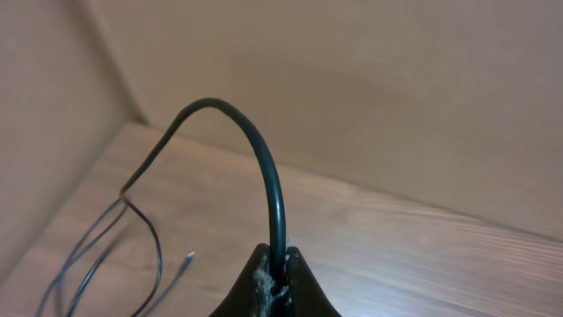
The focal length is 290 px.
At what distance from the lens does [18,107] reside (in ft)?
1.349

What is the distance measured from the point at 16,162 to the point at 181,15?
33.7 cm

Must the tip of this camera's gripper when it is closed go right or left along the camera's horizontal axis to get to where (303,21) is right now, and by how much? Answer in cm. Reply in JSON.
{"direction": "right", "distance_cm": 2.5}

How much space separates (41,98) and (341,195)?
52.6 cm

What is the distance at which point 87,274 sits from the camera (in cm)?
45.7

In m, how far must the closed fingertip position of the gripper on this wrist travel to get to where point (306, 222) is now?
0.434

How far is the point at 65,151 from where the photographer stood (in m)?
0.505

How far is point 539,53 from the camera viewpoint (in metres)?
0.281

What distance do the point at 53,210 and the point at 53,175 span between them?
0.066 metres

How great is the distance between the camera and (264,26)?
1.146 feet

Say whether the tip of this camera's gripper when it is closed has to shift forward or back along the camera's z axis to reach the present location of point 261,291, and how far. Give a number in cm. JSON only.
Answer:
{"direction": "back", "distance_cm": 3.1}

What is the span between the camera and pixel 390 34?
31.1 cm

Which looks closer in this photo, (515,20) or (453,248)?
(515,20)

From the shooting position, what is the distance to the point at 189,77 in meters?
0.464

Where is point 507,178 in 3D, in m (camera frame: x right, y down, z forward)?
(0.342, 0.029, 0.431)

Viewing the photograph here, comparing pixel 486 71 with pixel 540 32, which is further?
pixel 486 71

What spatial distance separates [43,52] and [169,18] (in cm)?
21.2

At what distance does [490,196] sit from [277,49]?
1.390 feet

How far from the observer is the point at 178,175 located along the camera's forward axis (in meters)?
0.560

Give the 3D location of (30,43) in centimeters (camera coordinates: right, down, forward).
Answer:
(-35.8, -16.4, 40.2)

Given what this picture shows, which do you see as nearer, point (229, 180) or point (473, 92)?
point (473, 92)

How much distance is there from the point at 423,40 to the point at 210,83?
308 mm

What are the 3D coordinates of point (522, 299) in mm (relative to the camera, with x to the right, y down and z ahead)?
(389, 229, 460)

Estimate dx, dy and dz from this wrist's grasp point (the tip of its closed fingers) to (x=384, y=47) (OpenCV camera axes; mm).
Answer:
(117, -161, 228)

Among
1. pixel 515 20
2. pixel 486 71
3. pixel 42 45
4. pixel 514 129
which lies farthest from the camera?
pixel 42 45

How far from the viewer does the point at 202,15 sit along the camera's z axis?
0.362 m

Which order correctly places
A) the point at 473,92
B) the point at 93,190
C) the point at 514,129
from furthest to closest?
the point at 93,190
the point at 514,129
the point at 473,92
